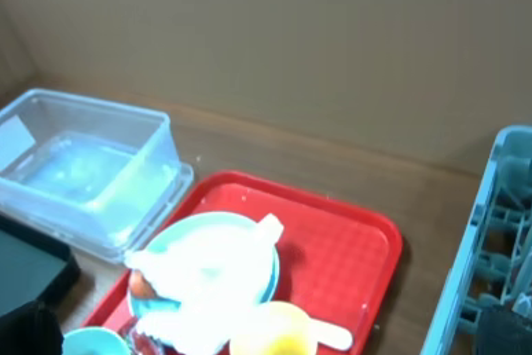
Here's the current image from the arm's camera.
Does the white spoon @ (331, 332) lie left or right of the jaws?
To bring the tool in line with the white spoon @ (331, 332), nudge it right.
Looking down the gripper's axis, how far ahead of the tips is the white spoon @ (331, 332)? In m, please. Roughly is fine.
To be level with the white spoon @ (331, 332), the gripper must still advance 0.28 m.
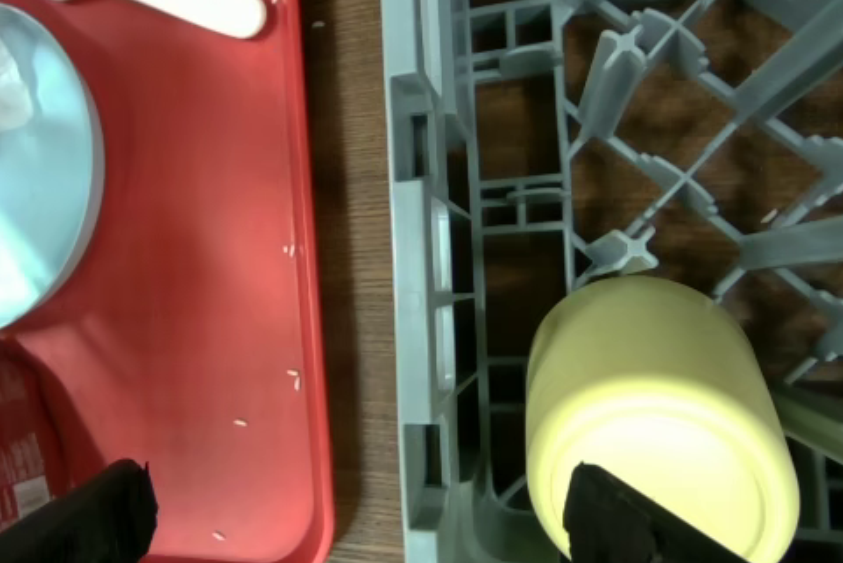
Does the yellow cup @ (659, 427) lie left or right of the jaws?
To bring the tool in line with the yellow cup @ (659, 427), nudge it right.
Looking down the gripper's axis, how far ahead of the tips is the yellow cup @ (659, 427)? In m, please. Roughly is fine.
To be level with the yellow cup @ (659, 427), the gripper must still advance 0.03 m.
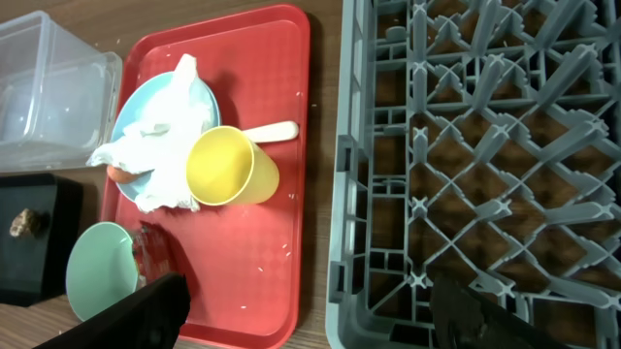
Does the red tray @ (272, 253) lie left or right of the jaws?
To bring the tool in line with the red tray @ (272, 253), nudge it left.
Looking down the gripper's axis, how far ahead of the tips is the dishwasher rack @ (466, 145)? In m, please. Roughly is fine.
To be level with the dishwasher rack @ (466, 145), the gripper must still advance 0.20 m.
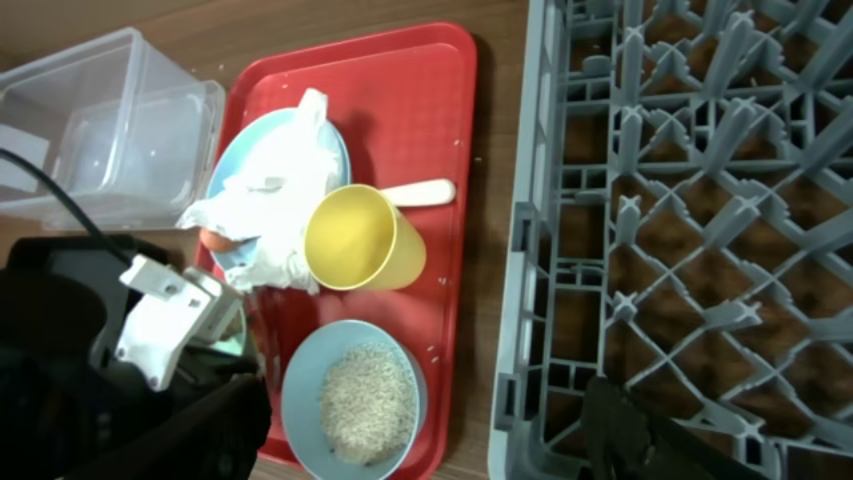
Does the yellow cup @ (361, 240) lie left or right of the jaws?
To bring the tool in line with the yellow cup @ (361, 240), nudge it left.
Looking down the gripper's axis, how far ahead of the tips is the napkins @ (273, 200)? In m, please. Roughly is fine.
To be level with the napkins @ (273, 200), the gripper must still advance 0.30 m.
